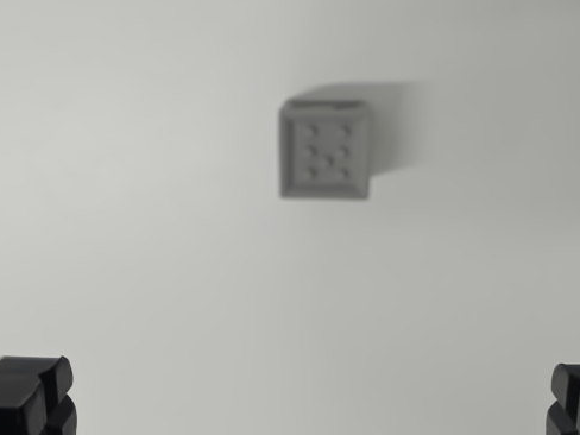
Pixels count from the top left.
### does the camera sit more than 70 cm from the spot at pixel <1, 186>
no

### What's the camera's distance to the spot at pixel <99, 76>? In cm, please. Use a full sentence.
Along the camera's viewing axis, the spot at pixel <99, 76> is 40.3 cm out.

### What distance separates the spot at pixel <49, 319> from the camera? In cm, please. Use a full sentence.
The camera is separated from the spot at pixel <49, 319> by 45.3 cm.

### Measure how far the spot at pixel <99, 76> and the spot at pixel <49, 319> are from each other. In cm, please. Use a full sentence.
As the crow flies, the spot at pixel <99, 76> to the spot at pixel <49, 319> is 18.1 cm.

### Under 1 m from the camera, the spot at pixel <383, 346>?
yes

